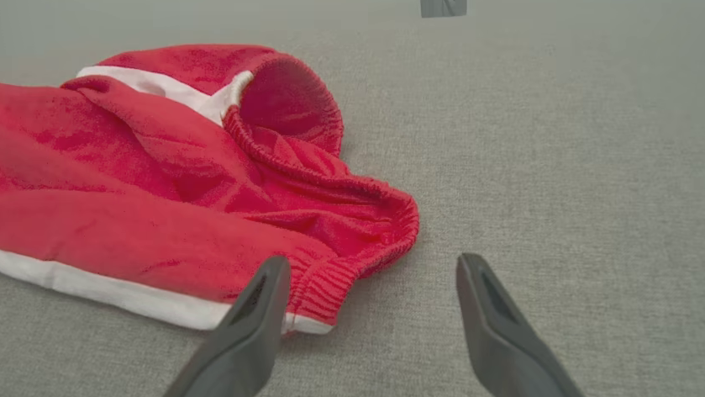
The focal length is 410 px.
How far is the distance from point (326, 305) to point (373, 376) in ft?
0.12

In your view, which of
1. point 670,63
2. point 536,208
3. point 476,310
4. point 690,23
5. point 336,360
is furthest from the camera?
point 690,23

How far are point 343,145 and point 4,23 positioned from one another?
90.7 centimetres

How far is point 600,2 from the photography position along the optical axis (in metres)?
0.61

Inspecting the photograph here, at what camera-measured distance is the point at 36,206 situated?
19.3 centimetres

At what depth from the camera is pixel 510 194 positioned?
19.8 centimetres

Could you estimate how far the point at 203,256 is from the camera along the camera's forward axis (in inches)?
6.67

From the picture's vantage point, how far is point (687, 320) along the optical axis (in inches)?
5.63

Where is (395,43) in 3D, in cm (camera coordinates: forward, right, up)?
(34.3, 3.5, 12.5)

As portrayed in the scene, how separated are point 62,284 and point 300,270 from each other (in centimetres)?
12.2

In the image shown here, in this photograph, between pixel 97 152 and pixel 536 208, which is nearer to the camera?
pixel 536 208

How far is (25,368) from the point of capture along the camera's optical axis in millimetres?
183

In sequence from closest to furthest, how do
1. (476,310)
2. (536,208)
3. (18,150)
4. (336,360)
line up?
(476,310) < (336,360) < (536,208) < (18,150)

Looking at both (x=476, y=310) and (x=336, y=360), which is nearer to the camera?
(x=476, y=310)

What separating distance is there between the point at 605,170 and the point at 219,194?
18.8 centimetres

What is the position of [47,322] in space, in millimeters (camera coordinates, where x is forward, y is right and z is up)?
(197, -147, -60)

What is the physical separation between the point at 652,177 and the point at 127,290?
0.810 ft

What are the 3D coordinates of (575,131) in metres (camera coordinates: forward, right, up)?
(0.225, 0.122, 0.037)

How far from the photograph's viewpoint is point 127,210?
0.18 metres

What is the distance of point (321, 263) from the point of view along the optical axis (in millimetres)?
151

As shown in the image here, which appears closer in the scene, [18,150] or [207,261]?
[207,261]

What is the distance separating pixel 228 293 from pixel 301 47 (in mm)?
262

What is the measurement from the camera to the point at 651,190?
0.19 m
